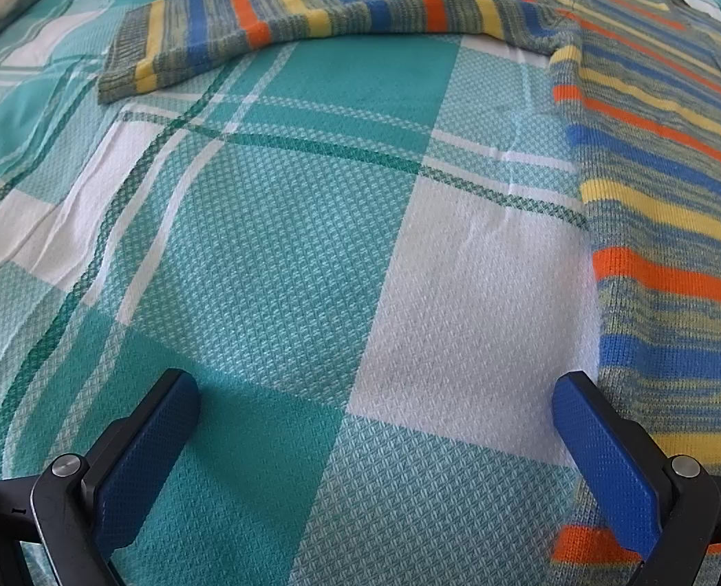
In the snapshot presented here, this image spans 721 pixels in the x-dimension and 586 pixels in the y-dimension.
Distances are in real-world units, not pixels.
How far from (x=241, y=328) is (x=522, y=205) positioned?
0.296ft

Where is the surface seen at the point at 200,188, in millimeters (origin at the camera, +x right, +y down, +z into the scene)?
(-53, -33, 129)

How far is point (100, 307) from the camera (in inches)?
4.34

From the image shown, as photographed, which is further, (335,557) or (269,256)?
(269,256)

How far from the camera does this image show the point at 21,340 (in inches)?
4.09

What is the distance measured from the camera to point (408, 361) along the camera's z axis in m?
0.102

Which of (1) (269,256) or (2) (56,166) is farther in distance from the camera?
(2) (56,166)

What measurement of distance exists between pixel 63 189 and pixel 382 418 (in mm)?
146

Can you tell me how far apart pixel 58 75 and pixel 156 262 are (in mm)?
164

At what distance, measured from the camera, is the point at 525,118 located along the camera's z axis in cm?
14.5

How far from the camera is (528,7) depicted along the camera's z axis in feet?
0.550

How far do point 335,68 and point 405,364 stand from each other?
12.6cm

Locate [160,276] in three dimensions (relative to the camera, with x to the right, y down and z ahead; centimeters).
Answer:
(-5.8, -0.4, 11.4)

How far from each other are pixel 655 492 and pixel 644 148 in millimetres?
133

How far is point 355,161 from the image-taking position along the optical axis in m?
0.133

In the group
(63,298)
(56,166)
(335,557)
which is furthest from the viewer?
(56,166)

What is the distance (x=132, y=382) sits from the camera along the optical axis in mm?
100

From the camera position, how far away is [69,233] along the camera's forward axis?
0.411 ft

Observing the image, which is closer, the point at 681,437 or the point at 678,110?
the point at 681,437

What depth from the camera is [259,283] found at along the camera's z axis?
11.3cm

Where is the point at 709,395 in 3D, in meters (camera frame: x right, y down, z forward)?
(0.098, 0.032, 0.088)

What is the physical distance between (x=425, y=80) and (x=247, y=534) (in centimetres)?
16.8

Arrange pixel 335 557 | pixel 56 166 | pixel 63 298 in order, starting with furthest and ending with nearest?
1. pixel 56 166
2. pixel 63 298
3. pixel 335 557
